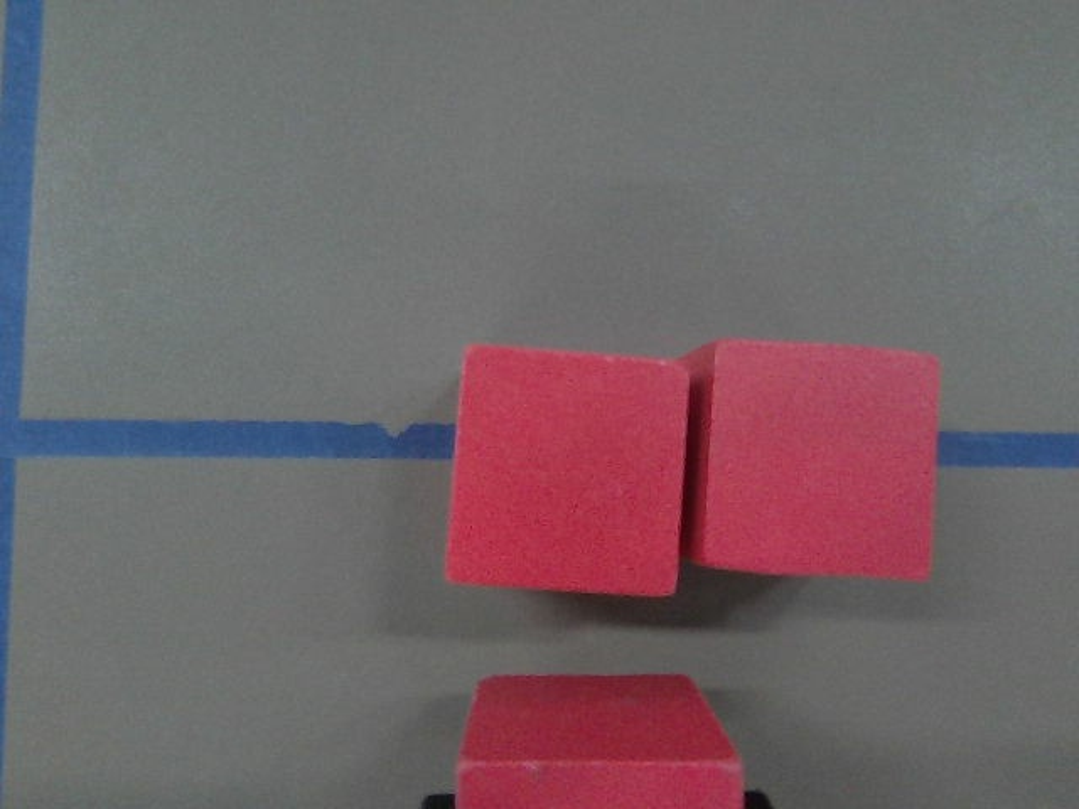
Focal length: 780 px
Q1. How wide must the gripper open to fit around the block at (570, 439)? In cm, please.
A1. ~5.0 cm

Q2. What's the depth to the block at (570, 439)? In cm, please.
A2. ~17.2 cm

